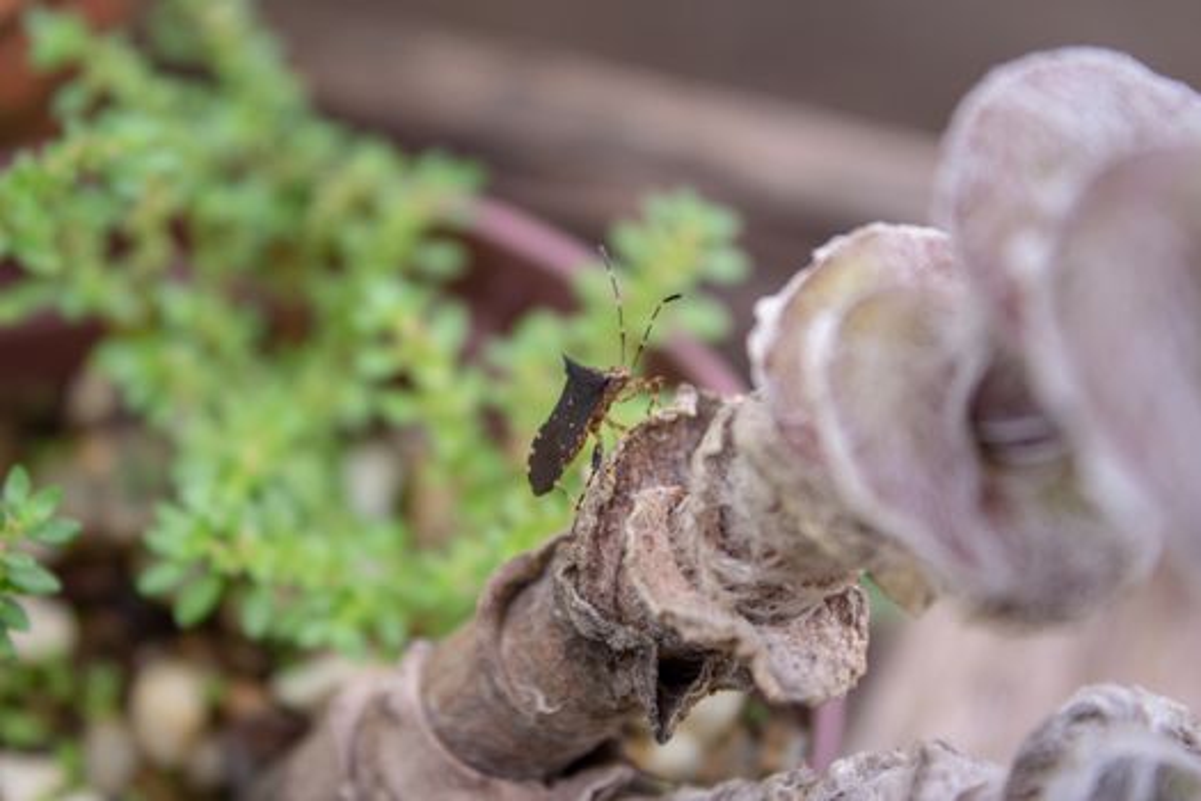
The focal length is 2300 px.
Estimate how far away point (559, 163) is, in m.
0.279
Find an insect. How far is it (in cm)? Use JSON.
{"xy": [586, 403], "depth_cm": 17.3}
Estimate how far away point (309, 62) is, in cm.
28.3
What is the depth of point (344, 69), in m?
0.282
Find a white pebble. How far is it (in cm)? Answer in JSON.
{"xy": [168, 710], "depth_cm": 22.2}
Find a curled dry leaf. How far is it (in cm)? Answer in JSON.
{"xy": [923, 426], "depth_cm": 13.1}
